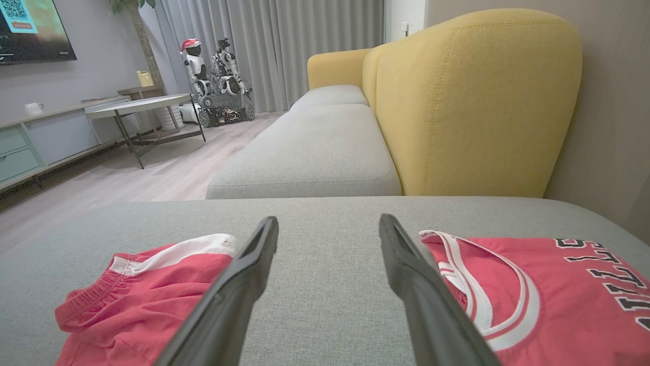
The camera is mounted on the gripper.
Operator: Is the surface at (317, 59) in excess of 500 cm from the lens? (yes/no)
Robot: No
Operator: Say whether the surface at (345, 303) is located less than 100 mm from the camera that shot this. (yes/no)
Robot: No
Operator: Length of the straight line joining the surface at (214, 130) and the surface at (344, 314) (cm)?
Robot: 316.9 cm
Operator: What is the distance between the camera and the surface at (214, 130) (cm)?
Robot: 295.8 cm
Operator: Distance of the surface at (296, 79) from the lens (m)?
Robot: 3.555 m
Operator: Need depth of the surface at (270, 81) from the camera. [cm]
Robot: 358.5 cm
